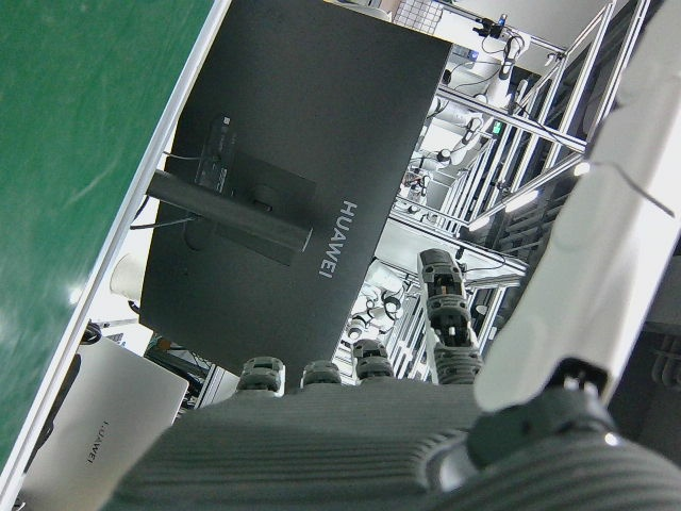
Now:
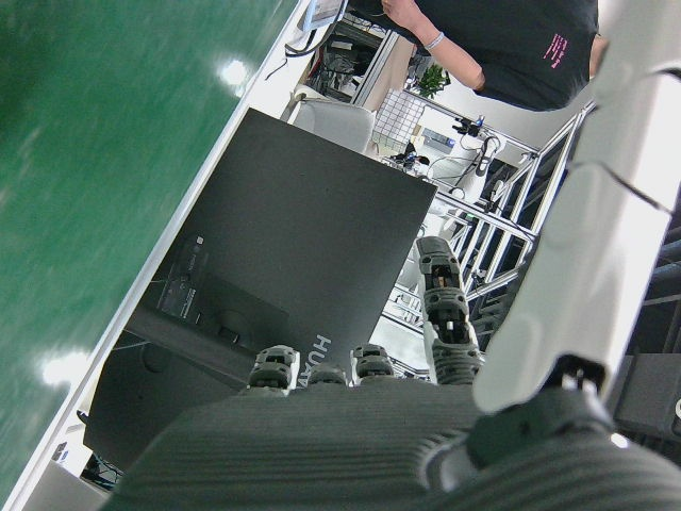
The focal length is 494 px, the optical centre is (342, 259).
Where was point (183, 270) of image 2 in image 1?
[213, 151]
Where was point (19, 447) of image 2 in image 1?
[104, 206]
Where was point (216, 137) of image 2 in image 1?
out of view
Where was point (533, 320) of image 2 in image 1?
on the gripper
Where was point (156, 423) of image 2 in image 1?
[203, 296]
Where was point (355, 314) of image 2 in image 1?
[379, 178]
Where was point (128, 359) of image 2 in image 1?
[171, 240]
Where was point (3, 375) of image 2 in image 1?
[90, 112]
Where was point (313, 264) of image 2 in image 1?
[335, 133]
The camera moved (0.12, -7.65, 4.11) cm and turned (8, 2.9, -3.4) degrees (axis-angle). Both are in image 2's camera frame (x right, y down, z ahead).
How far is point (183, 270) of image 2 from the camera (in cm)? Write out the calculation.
Match in image 1: (213, 151)
Lens distortion: small
Without the rotation = (213, 151) rotated by (-8, -2.9, 3.4) degrees = (194, 212)
Disparity in y = 212 - 270 = -58 px
Pixels from centre = 212 - 259 = -47 px
Depth = (focal length × move down - pixels from centre × move ahead) / disparity = (494 × (-7.65) - (-47) × 4.11) / (-58) = (-3779.1 - (-193.17)) / (-58) = -3585.93 / (-58) = 61.8 cm
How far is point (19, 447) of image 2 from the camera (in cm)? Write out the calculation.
Match in image 1: (104, 206)
Lens distortion: small
Without the rotation = (104, 206) rotated by (-8, -2.9, 3.4) degrees = (76, 260)
Disparity in y = 260 - 447 = -187 px
Pixels from centre = 260 - 259 = 1 px
Depth = (focal length × move down - pixels from centre × move ahead) / disparity = (494 × (-7.65) - 1 × 4.11) / (-187) = (-3779.1 - 4.11) / (-187) = -3783.21 / (-187) = 20.2 cm
